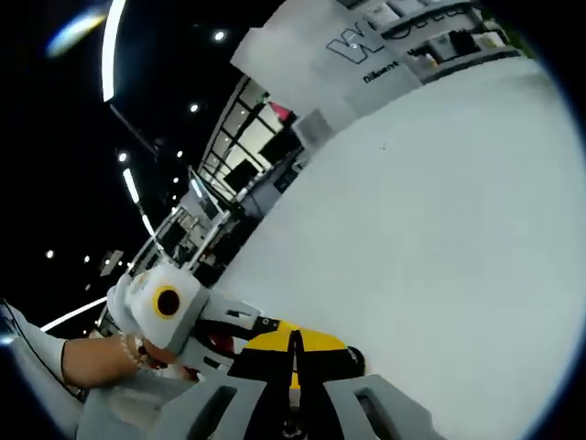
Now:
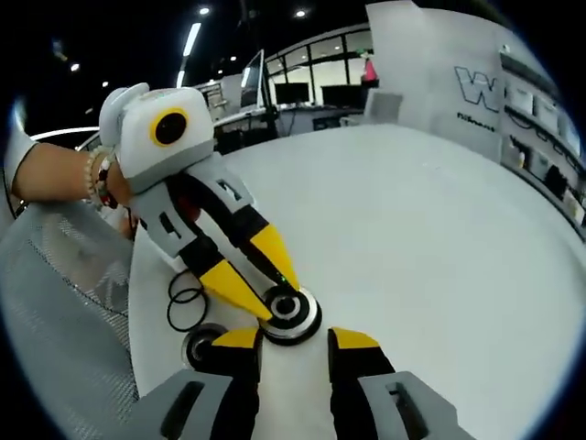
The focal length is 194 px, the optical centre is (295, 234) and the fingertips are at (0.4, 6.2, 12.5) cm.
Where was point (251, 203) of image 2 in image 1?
[259, 314]
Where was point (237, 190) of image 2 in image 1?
[244, 311]
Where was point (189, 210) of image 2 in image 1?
[224, 342]
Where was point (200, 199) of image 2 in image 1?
[225, 331]
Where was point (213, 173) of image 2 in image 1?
[220, 309]
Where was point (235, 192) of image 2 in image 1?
[243, 313]
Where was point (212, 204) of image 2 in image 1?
[235, 330]
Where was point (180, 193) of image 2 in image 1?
[209, 334]
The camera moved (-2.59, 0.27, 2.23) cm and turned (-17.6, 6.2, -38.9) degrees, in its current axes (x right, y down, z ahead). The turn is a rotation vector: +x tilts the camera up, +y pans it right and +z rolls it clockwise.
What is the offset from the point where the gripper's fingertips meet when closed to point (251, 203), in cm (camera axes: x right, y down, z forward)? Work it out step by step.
Match in image 1: (259, 314)
Lens distortion: too large to triangulate
Estimated depth ≈ 13.8 cm
Right of the camera = (x − centre x) × depth / focal length = (251 − 295) × 13.8 / 194 = -3.1 cm
Down from the camera = (y − centre y) × depth / focal length = (203 − 234) × 13.8 / 194 = -2.2 cm
Offset = (right, down, depth) − fingertips = (-3.1, -2.2, 13.8) − (0.4, 6.2, 12.5) = (-3.5, -8.4, 1.3) cm
Between the fingers? no
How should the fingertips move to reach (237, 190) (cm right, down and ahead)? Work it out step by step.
Match in image 1: (244, 311)
Lens distortion: too large to triangulate
Estimated depth ≈ 13.8 cm
Right of the camera ≈ -4.3 cm
Down from the camera ≈ -3.3 cm
Offset = (right, down, depth) − fingertips = (-4.3, -3.3, 13.8) − (0.4, 6.2, 12.5) = (-4.7, -9.5, 1.3) cm
Between the fingers? no
